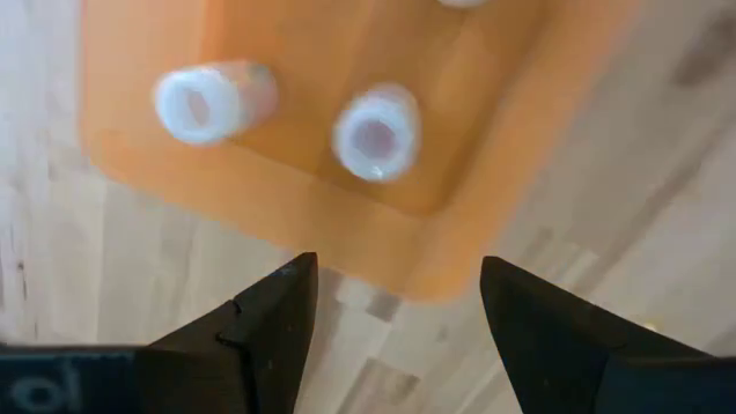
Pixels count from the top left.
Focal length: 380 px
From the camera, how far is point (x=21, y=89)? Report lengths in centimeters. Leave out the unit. 24.2
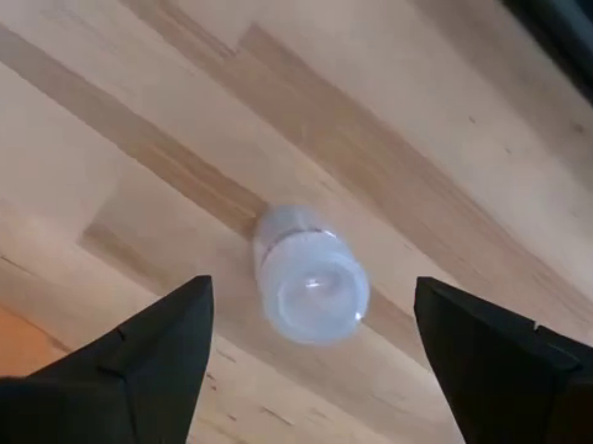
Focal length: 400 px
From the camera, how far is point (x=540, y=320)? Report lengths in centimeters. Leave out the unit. 20.6
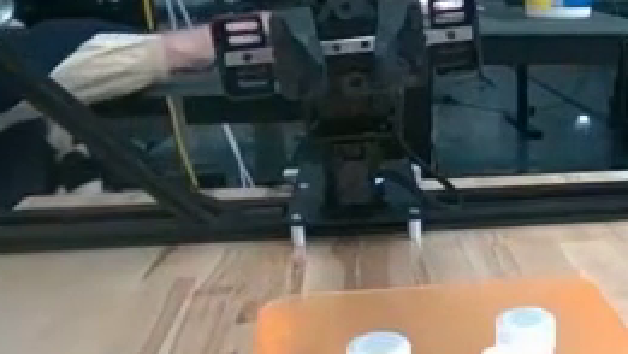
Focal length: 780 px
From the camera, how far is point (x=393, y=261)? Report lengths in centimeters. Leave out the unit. 67.1
